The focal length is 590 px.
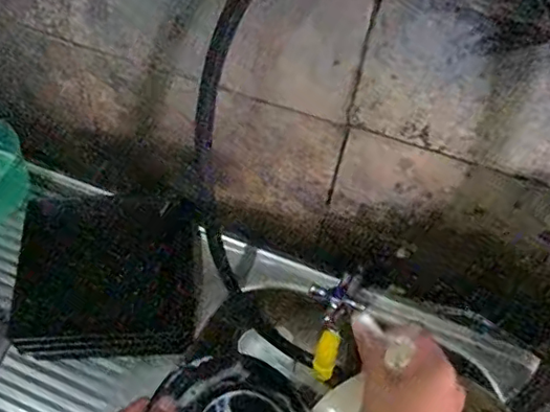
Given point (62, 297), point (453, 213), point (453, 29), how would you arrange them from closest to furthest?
1. point (453, 29)
2. point (453, 213)
3. point (62, 297)

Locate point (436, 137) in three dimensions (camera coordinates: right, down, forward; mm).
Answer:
(142, -61, 538)

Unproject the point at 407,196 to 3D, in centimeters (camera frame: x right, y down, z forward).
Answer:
(13.3, -1.0, 61.5)

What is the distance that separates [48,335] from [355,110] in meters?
0.428

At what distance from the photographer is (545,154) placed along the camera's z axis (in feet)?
1.672

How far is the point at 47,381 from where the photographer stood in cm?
65.1

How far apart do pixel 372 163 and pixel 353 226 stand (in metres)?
0.104

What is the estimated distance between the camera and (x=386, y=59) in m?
0.492

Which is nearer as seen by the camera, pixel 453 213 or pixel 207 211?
pixel 453 213

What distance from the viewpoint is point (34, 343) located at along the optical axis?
65.7cm

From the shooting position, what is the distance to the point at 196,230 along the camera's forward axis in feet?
2.342

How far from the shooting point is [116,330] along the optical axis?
2.247ft

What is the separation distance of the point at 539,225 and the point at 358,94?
0.206 metres

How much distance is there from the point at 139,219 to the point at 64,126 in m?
0.154

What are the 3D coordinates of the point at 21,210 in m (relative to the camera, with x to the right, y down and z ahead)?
(-0.328, 0.006, 0.738)

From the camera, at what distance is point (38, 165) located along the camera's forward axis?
0.757 meters

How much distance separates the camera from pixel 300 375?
0.791 meters

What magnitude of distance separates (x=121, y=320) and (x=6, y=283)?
0.464 ft

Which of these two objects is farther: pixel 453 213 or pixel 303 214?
pixel 303 214

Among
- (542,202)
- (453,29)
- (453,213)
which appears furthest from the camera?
(453,213)

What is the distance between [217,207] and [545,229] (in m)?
0.348

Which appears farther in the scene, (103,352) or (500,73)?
(103,352)

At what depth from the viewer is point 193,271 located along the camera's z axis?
0.707 m
